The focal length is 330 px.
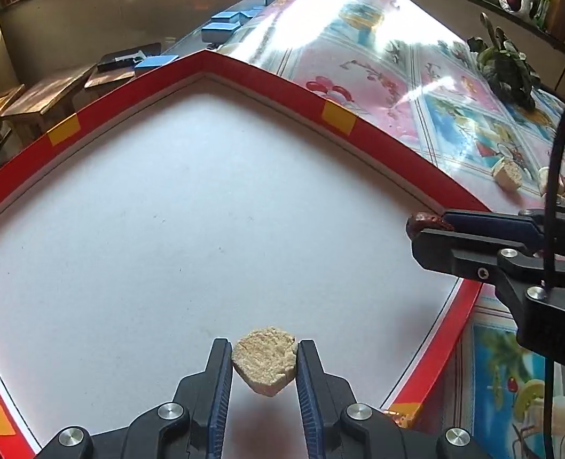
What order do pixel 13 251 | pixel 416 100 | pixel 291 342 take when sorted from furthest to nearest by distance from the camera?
pixel 416 100 > pixel 13 251 > pixel 291 342

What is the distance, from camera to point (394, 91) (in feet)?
1.072

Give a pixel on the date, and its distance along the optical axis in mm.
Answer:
[424,219], 140 mm

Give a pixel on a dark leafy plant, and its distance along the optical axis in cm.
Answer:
[507, 69], 38.0 cm

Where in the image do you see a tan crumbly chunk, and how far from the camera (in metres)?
[265, 369], 0.108 metres

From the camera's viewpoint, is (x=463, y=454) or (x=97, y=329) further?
(x=97, y=329)

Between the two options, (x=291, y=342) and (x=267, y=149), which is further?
(x=267, y=149)

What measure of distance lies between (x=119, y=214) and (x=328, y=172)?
5.21 inches

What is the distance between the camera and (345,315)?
0.501 ft

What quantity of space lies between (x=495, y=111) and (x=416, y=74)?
12.1cm

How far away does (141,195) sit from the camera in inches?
7.19

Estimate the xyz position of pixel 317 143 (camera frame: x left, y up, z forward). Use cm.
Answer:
(-2.5, 6.2, 23.0)

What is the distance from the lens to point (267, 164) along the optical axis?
8.25 inches

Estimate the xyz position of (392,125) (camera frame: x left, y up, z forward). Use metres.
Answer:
(-0.103, 0.099, 0.287)

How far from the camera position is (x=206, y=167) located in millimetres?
202

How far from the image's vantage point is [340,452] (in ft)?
0.210

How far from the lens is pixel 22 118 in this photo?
0.848 meters

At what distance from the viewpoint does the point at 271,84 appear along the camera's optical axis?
23.8cm

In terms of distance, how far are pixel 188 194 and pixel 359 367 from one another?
0.433ft

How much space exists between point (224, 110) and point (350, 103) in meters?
0.124

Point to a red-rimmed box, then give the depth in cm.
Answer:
[138,85], 21.6 cm
